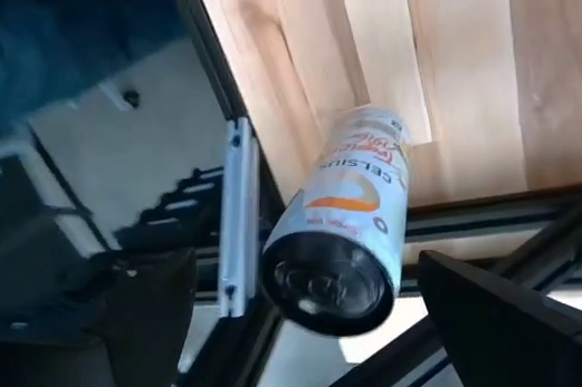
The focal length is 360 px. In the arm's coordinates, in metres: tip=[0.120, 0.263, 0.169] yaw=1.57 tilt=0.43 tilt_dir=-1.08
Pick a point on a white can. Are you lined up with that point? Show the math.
White can: at (343, 234)
Spot straight below the gripper: (361, 172)
Gap right in the image ≈ 0.002 m
Gap up in the image ≈ -0.009 m
Image right, in the arm's axes = (cos(yaw), sin(yaw)) = (cos(1.57), sin(1.57)) = (0.001, 1.000)
Image up, in the arm's axes = (-sin(yaw), cos(yaw)) = (-1.000, 0.001)
Move = gap right × image right + gap up × image up = 0.002 × (0.001, 1.000) + (-0.009) × (-1.000, 0.001) = (0.009, 0.002) m
Goal = tip + move = (0.120, 0.263) + (0.009, 0.002) = (0.129, 0.265) m
Distance to move = √(0.009² + 0.002²) = 0.009 m
Lined up (within 0.02 m)? 0.009 < 0.02, so yes
